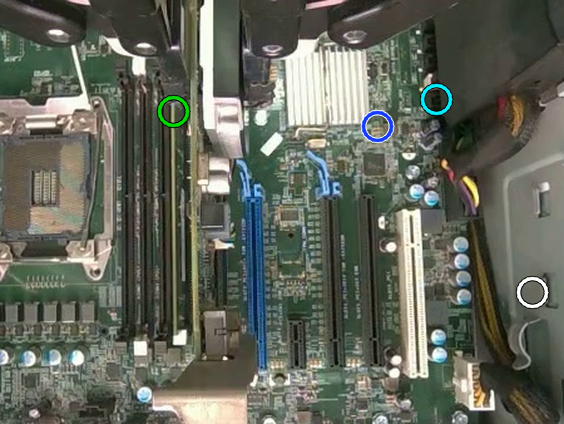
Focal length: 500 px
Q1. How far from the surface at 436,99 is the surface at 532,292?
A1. 0.113 metres

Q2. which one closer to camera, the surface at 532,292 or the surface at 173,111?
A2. the surface at 532,292

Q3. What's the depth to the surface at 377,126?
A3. 0.277 metres

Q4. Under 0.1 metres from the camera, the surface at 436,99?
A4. no

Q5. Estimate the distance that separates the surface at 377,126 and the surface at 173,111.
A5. 0.112 metres

